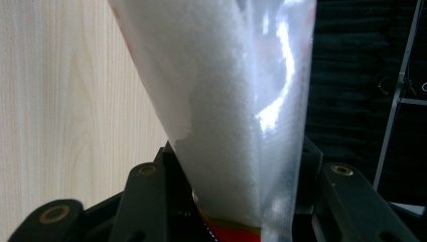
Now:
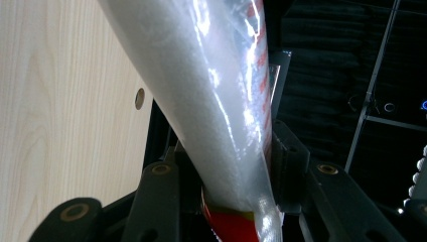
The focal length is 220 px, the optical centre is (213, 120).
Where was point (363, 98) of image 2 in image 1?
[395, 79]
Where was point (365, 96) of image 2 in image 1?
[397, 77]
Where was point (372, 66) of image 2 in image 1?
[403, 44]
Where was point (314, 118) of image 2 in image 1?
[342, 106]
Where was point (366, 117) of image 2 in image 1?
[400, 100]
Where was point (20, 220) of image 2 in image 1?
hidden
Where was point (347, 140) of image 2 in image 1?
[380, 126]
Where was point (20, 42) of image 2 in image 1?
[61, 44]
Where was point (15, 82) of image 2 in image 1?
[59, 86]
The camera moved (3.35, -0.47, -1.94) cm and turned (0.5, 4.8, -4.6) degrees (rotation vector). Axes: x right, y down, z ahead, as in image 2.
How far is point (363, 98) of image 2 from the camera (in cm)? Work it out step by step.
Same point in image 1: (395, 79)
Lens distortion: small
With the camera's turn undone = (395, 79) rotated by (-0.5, -4.8, 4.6) degrees = (368, 97)
Disparity in x = 368 - 363 = 5 px, too small to triangulate
Depth by eye ≈ 187.8 cm
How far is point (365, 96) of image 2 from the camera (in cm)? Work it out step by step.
Same point in image 1: (397, 77)
Lens distortion: small
With the camera's turn undone = (397, 77) rotated by (-0.5, -4.8, 4.6) degrees = (370, 95)
Disparity in x = 370 - 365 = 5 px, too small to triangulate
Depth by eye ≈ 187.3 cm
